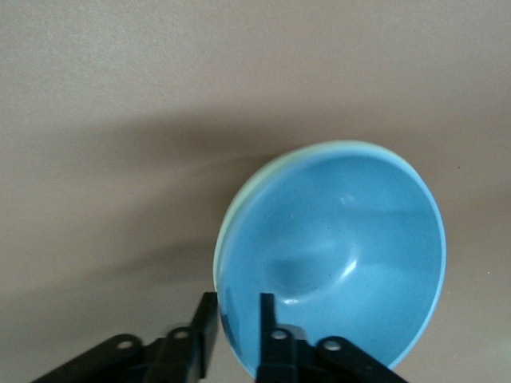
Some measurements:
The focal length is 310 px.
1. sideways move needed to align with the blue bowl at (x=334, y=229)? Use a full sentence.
Relative to the jaws, the side-to-side position of the blue bowl at (x=334, y=229) is 2.5 in right.
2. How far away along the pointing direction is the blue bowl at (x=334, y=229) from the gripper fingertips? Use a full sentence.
The remaining forward travel before the fingers are even with the blue bowl at (x=334, y=229) is 2.1 in.
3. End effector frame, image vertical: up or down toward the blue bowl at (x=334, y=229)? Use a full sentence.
Per the wrist feed, pointing the jaws at the blue bowl at (x=334, y=229) needs a move up.
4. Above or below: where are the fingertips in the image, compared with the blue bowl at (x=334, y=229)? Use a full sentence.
In the image, the fingertips are below the blue bowl at (x=334, y=229).
